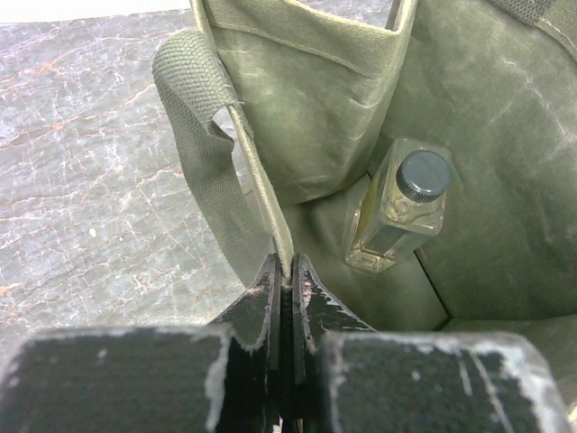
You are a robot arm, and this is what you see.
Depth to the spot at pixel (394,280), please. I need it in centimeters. Its depth is about 37.7 cm.
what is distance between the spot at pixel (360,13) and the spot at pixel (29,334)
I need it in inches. Around 23.0 in, point to point.
